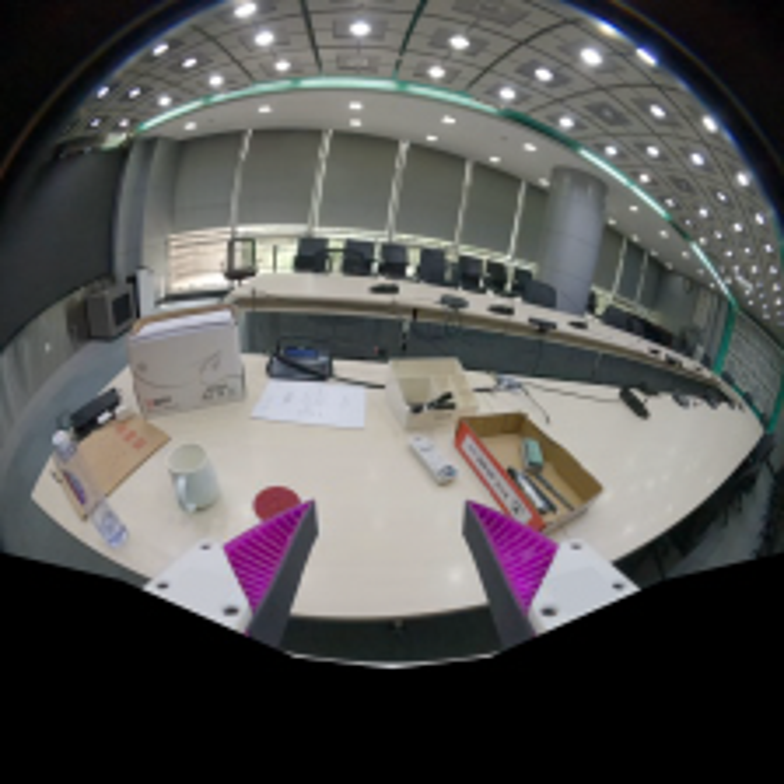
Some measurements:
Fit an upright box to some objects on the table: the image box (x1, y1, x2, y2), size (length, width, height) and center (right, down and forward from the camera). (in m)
- white mug: [168, 444, 220, 514], [0.100, 0.084, 0.102], [-0.361, 0.159, 0.449] m
- white remote control: [410, 434, 458, 483], [0.134, 0.052, 0.027], [0.088, 0.154, 0.661] m

